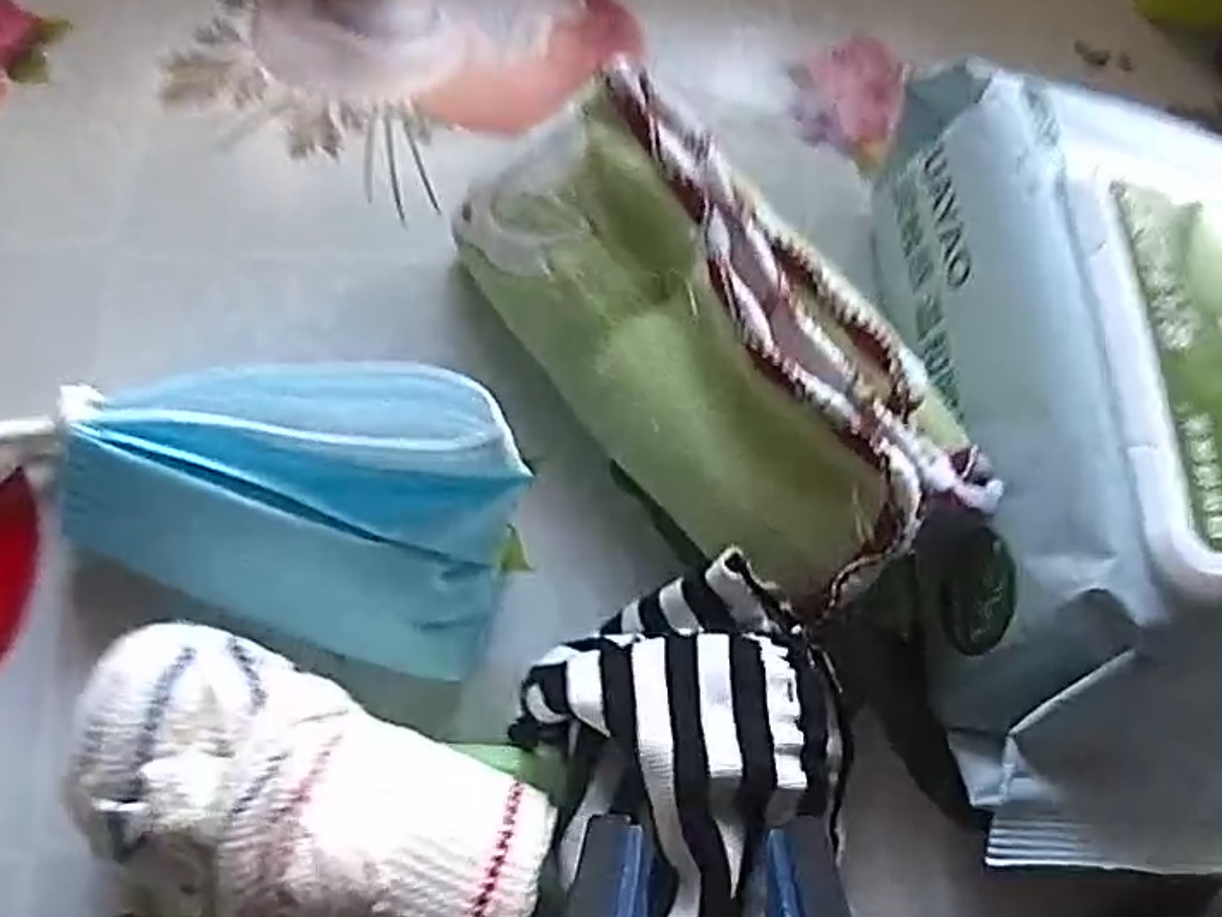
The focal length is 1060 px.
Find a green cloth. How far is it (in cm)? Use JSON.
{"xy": [620, 316], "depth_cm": 19.4}
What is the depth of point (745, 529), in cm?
18.9
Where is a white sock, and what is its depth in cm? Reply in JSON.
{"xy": [335, 844], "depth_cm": 13.9}
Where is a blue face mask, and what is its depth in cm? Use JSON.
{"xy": [335, 504], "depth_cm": 16.9}
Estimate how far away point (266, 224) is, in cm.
21.0
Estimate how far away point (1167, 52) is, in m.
0.32
